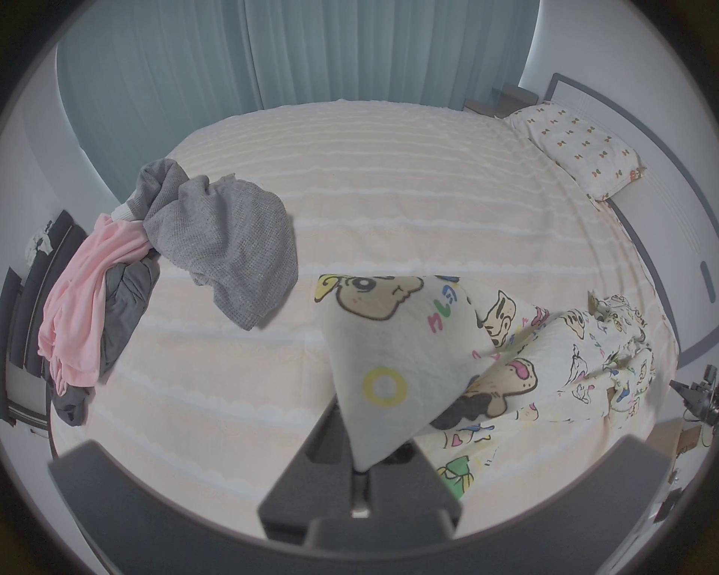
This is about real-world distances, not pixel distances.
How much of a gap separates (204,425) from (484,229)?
42.8 centimetres

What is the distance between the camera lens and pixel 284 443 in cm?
13.4

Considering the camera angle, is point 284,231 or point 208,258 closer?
point 208,258

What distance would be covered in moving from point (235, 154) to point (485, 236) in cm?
60.7

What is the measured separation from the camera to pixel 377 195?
0.943 feet

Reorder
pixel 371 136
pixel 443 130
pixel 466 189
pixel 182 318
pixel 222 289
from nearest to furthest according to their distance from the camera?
pixel 222 289
pixel 182 318
pixel 466 189
pixel 371 136
pixel 443 130

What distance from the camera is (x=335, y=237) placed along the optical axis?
244mm

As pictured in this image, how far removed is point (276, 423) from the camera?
0.468 feet

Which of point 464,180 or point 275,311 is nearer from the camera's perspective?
point 275,311

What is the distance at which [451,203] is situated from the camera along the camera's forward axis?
28.2cm

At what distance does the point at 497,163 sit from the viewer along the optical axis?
388 millimetres

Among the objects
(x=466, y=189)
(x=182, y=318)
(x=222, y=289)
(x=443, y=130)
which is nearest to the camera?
(x=222, y=289)

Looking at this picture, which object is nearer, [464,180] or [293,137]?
[464,180]

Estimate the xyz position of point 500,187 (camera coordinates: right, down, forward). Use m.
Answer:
(0.299, -0.210, 0.322)

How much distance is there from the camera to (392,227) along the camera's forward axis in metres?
0.252

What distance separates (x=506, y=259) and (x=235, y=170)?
549 millimetres

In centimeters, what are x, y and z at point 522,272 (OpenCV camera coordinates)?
(22.9, -2.1, 21.9)

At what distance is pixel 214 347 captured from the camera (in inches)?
6.81

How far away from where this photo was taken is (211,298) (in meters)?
0.201

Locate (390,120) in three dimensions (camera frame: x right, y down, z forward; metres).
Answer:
(0.105, -0.540, 0.502)

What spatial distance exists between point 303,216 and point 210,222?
0.412 ft

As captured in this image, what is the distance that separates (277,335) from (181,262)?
4.96 inches

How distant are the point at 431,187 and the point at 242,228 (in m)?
0.301
